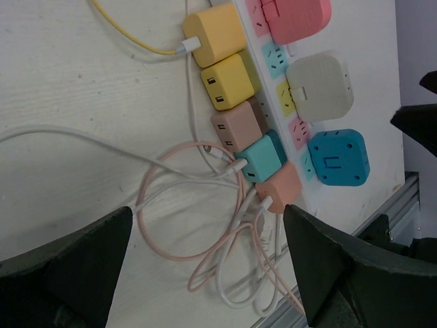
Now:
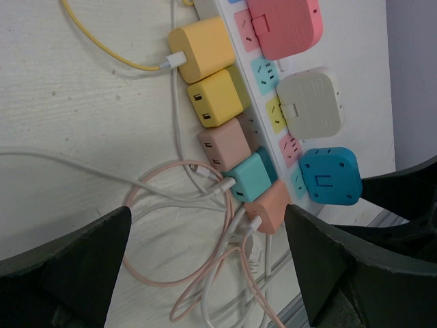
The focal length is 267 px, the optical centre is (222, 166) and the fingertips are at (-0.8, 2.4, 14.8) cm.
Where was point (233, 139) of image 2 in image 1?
[245, 121]
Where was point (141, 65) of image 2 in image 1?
[158, 50]
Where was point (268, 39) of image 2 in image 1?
[278, 24]
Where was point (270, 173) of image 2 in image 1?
[280, 155]
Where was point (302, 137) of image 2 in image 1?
[311, 120]
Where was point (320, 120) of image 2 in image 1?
[328, 102]
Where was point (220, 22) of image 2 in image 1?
[232, 8]
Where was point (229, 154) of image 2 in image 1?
[241, 135]
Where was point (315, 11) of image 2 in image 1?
out of view
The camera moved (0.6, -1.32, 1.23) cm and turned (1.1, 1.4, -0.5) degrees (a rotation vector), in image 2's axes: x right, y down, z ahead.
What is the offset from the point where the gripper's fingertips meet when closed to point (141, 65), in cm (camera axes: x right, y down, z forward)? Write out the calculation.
In image 1: (158, 50)
Lens distortion: small
Without the rotation = (158, 50) rotated by (-1.1, -1.4, 0.5) degrees = (153, 55)
Disparity in x = 153 - 141 = 12 px
Pixels from centre = 153 - 222 = -69 px
Depth = (focal length * move right - pixels from centre * move ahead) / disparity = (267 * 0.6 - (-69) * 1.23) / 12 = (160.2 - (-84.87)) / 12 = 245.07 / 12 = 20.4 cm
Right of the camera = (x - centre x) * depth / focal length = (141 - 222) * 20.4 / 267 = -6.2 cm
Down from the camera = (y - centre y) * depth / focal length = (65 - 166) * 20.4 / 267 = -7.7 cm
Offset = (right, down, depth) - fingertips = (-6.2, -7.7, 20.4) - (-0.8, 2.4, 14.8) = (-5.4, -10.1, 5.6) cm
Is that point where the fingertips would close? no
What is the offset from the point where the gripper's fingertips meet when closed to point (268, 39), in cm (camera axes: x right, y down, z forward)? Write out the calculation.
In image 1: (278, 24)
Lens distortion: small
Without the rotation = (278, 24) rotated by (-1.1, -1.4, 0.5) degrees = (272, 32)
Disparity in y = 32 - 39 = -7 px, too small to triangulate
Depth by eye ~ 23.9 cm
Right of the camera = (x - centre x) * depth / focal length = (268 - 222) * 23.9 / 267 = 4.1 cm
Down from the camera = (y - centre y) * depth / focal length = (39 - 166) * 23.9 / 267 = -11.4 cm
Offset = (right, down, depth) - fingertips = (4.1, -11.4, 23.9) - (-0.8, 2.4, 14.8) = (4.9, -13.8, 9.1) cm
Is that point where the fingertips would close? no
